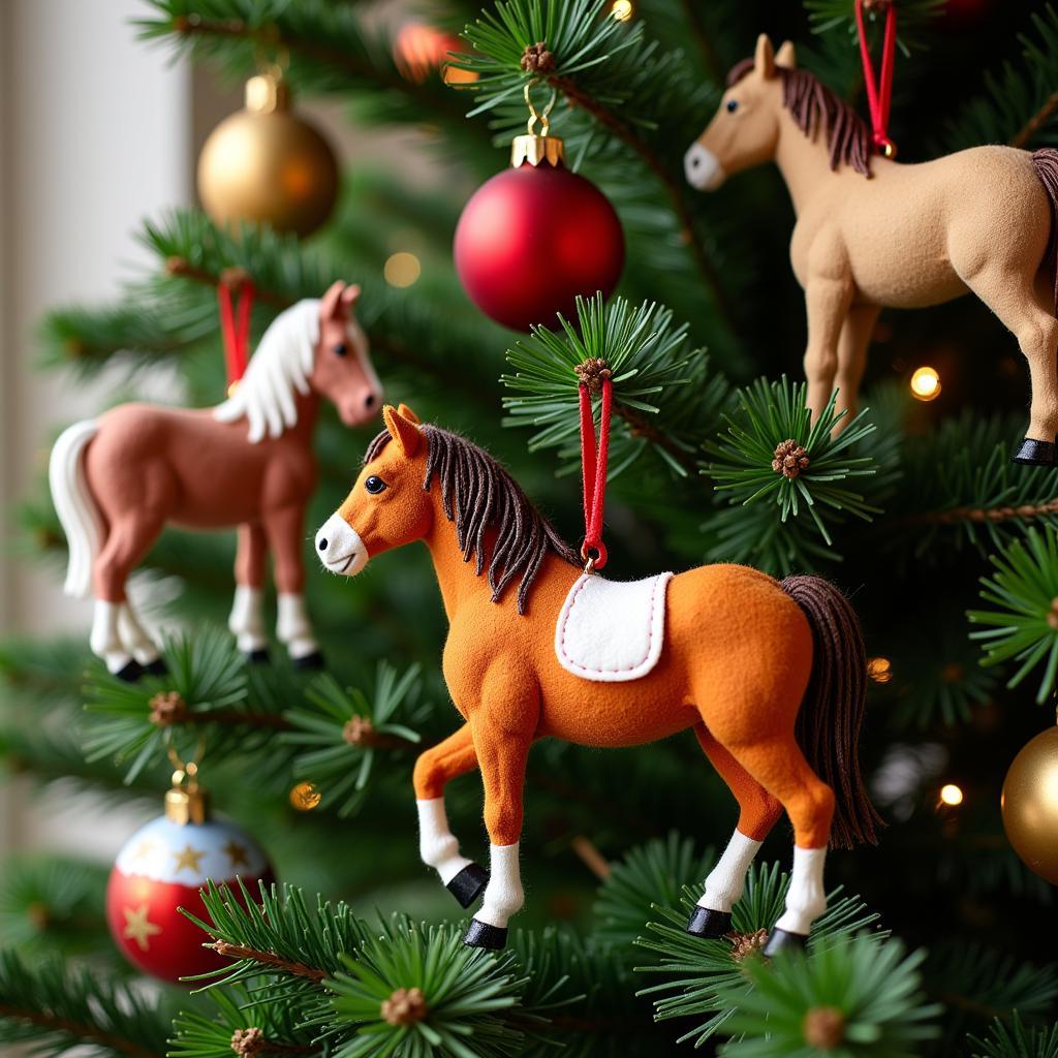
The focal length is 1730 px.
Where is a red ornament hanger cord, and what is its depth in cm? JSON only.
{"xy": [595, 474], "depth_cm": 45.1}
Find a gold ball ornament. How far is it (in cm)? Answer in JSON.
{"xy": [268, 165], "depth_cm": 60.6}
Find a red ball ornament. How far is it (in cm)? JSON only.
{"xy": [177, 884], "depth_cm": 51.0}
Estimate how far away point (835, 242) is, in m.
0.472
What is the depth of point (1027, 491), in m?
0.465
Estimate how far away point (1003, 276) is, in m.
0.443
